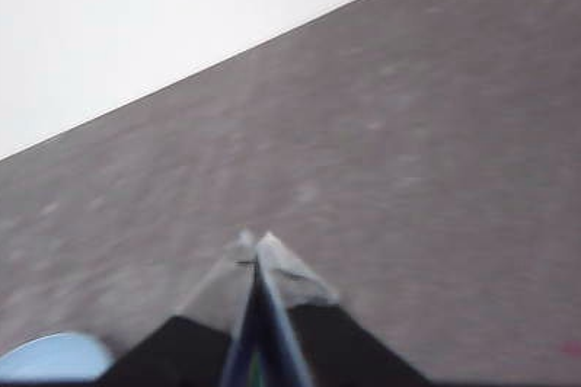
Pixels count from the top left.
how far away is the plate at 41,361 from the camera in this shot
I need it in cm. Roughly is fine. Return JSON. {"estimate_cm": 50}
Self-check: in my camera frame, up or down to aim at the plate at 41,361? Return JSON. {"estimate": "down"}
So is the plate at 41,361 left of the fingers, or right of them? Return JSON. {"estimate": "left"}
